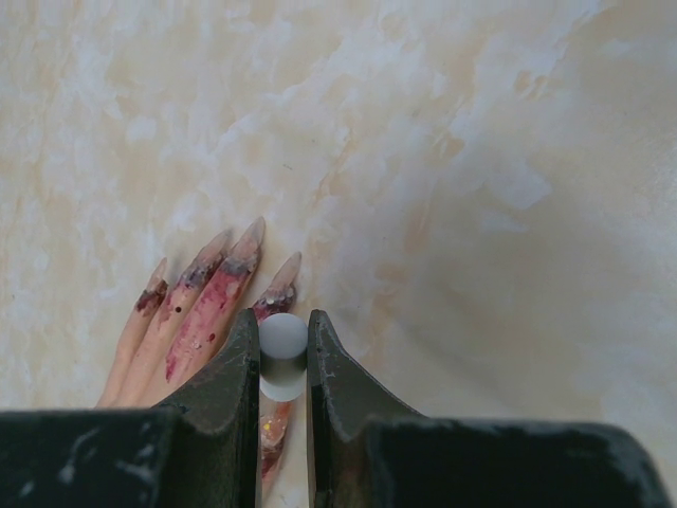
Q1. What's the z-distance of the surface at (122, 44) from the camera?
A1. 243 millimetres.

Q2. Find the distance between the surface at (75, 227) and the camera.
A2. The camera is 266 millimetres from the surface at (75, 227).

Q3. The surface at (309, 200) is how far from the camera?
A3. Maybe 180 millimetres.

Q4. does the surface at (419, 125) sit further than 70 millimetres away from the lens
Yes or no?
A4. Yes

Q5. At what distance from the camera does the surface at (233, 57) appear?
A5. Maybe 201 millimetres.

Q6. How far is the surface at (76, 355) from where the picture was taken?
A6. Its depth is about 266 millimetres.

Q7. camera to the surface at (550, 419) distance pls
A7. Depth: 137 millimetres.

